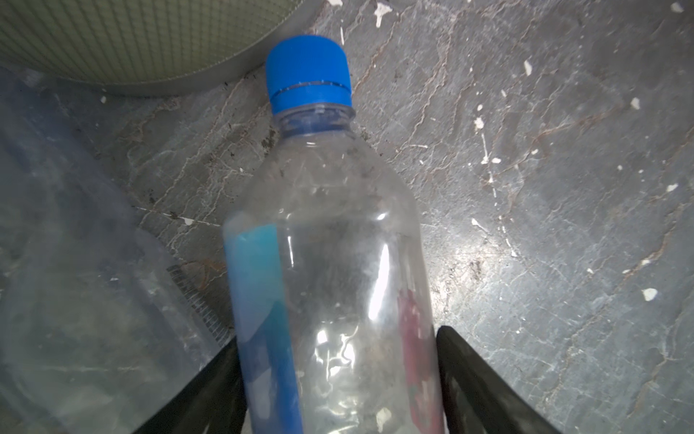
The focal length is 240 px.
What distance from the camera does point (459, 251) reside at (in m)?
0.129

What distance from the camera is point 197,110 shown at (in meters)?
0.121

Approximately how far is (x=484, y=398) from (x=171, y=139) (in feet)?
0.516

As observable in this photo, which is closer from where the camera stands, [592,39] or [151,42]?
[151,42]

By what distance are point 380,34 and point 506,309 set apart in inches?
5.94

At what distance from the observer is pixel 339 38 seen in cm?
12.2

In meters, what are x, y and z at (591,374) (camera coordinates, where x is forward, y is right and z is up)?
(0.135, 0.135, -0.088)

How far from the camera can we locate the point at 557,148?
0.423ft

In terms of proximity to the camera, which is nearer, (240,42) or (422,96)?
(240,42)

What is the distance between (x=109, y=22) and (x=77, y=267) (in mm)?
72

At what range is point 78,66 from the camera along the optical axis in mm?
93

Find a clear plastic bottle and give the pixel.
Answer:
(326, 262)

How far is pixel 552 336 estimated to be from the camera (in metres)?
0.133

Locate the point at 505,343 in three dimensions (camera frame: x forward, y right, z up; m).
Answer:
(0.133, 0.086, -0.070)

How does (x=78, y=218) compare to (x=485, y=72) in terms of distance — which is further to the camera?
(x=485, y=72)

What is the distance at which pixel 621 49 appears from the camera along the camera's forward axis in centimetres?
12.8

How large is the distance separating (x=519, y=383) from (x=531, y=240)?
74 mm

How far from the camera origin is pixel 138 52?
8.9 cm
